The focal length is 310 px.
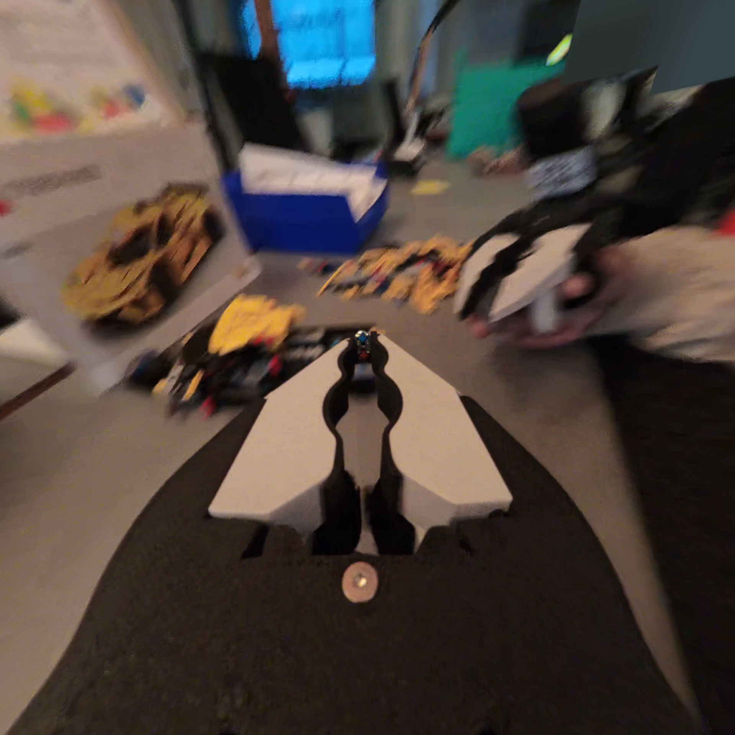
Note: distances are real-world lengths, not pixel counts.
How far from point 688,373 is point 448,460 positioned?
0.995 feet

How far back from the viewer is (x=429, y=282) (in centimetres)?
41.0

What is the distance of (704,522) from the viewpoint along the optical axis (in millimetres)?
169

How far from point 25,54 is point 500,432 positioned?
1.624 ft

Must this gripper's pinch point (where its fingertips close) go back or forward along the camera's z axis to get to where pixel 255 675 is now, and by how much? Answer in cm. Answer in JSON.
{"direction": "back", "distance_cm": 11.2}

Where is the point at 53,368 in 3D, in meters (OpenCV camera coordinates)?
(-0.328, 0.001, 0.322)

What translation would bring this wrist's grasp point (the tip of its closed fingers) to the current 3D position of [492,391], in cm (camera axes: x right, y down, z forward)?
(11.2, 3.5, 12.3)

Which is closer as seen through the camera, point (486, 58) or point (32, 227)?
point (32, 227)

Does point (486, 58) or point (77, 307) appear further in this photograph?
point (486, 58)

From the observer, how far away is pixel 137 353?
1.043 feet

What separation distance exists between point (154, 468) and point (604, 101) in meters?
1.940

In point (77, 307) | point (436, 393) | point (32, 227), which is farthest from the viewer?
point (77, 307)

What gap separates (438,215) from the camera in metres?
0.654

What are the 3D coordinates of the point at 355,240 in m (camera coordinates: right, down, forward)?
(-0.020, -0.202, 0.491)

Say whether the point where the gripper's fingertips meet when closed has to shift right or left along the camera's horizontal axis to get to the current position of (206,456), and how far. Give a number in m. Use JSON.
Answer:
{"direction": "left", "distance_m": 0.039}

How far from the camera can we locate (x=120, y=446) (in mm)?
247

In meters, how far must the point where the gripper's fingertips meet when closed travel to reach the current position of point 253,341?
0.128

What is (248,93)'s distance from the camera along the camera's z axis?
1.196m

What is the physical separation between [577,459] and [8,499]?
404 millimetres

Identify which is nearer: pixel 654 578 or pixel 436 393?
pixel 436 393

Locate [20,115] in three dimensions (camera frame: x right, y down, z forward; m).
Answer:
(-0.303, -0.220, 0.269)

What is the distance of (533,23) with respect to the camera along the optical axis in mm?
4110

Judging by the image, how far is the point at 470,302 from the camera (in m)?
0.202

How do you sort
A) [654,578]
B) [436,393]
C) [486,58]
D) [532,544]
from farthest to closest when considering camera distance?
1. [486,58]
2. [654,578]
3. [436,393]
4. [532,544]

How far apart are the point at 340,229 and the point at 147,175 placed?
0.812 feet

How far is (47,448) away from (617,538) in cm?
41.2

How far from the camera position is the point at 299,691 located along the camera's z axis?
0.129 ft
